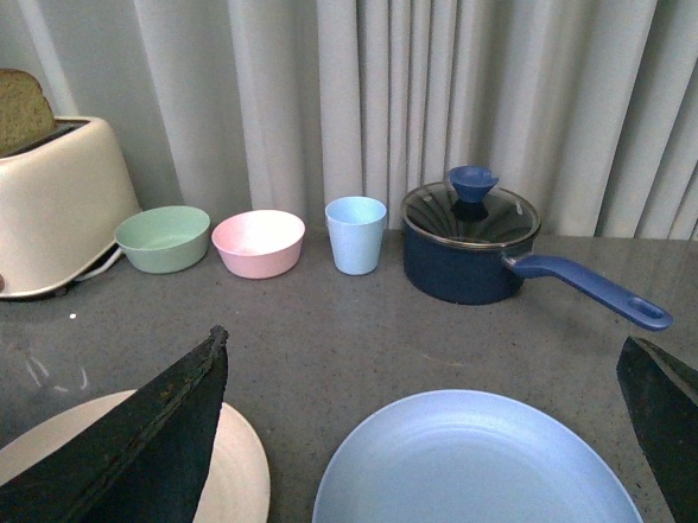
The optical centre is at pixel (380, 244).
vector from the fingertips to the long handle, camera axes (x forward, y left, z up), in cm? (30.9, -21.3, -3.4)
